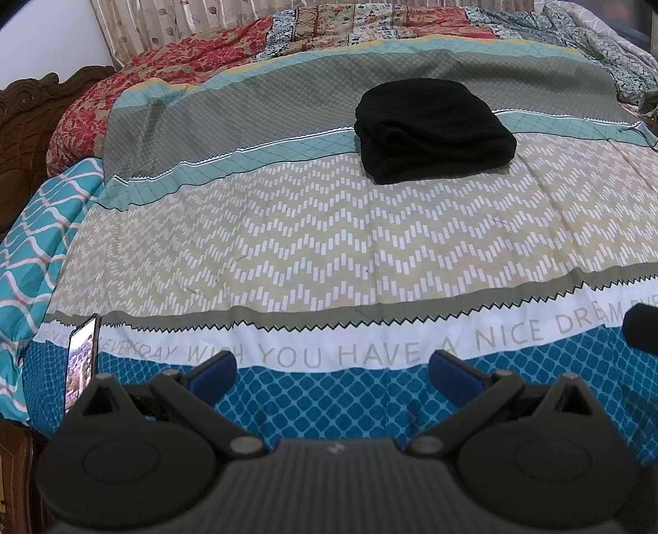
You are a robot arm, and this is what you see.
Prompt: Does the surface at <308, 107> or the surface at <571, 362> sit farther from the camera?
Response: surface at <308, 107>

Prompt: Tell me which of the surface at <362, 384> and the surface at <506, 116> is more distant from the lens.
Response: surface at <506, 116>

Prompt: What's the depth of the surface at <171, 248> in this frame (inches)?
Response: 13.6

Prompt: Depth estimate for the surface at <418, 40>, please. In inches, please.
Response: 18.8

